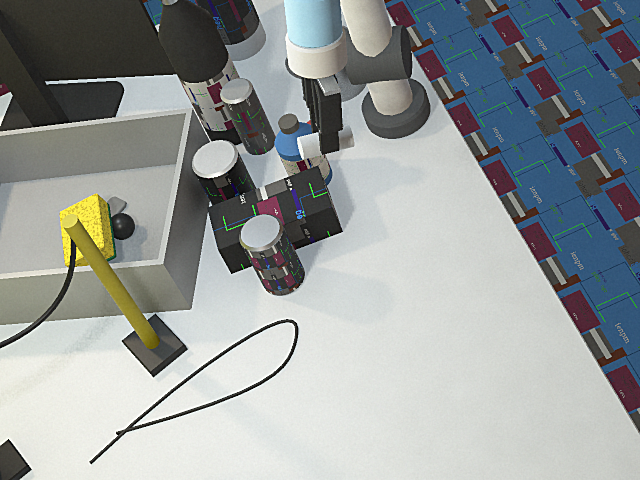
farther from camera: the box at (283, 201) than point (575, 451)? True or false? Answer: true
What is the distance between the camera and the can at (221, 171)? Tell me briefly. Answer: I'd say 2.04 meters.
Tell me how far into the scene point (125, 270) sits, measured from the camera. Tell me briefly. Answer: Roughly 1.97 meters from the viewpoint.
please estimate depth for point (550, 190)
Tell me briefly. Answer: Roughly 2.88 meters from the viewpoint.
